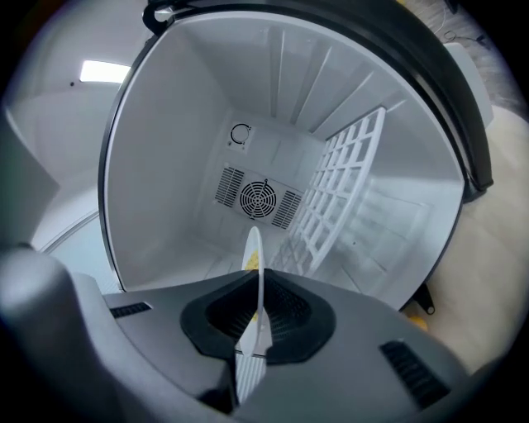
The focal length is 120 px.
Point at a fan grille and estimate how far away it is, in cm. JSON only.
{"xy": [258, 196], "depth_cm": 27.3}
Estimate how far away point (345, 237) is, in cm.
28.0
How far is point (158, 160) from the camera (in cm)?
13.5
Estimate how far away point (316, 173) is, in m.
0.238
